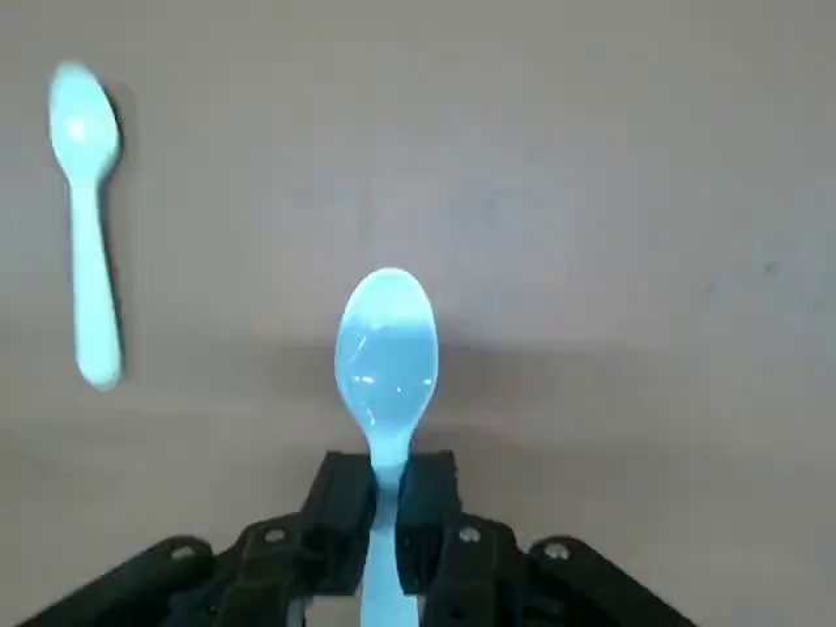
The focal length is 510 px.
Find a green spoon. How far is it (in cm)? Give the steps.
Location: (90, 222)
Edges: (77, 63), (115, 385)
Apparent size = sqrt((115 - 77)^2 + (385 - 63)^2) = 324 px
Actual size ≈ 16.6 cm
Depth = focal length * actual size / apparent size = 510 * 16.6 / 324 = 26.1 cm
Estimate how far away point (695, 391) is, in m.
0.26
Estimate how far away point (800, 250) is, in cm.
25.6
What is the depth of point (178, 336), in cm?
26.2
